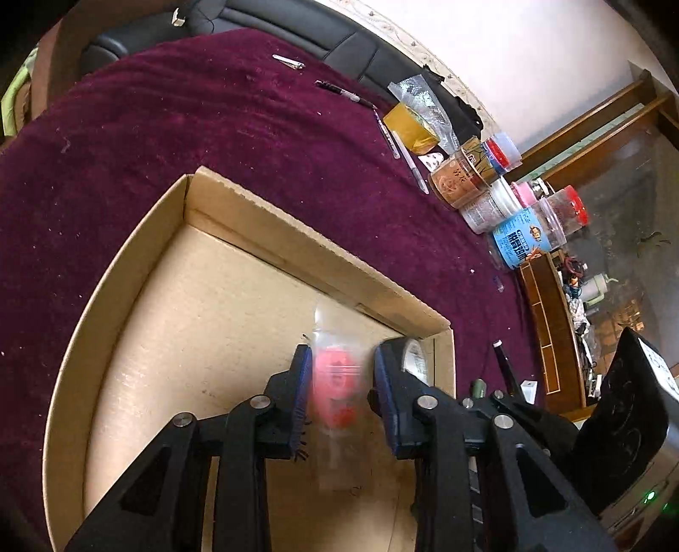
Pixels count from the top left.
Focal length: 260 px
Camera-to-spot at pixel 366,498 range in meters? -> 0.122
Camera-to-box at pixel 255,221 range in meters? -> 0.122
Camera-to-spot at pixel 127,195 range in meters? -> 0.105
Camera-to-spot at pixel 562,243 range in meters? -> 0.356
Camera-to-spot at pixel 250,412 range in meters? -> 0.072
Camera-to-spot at pixel 494,352 range in meters? -> 0.307
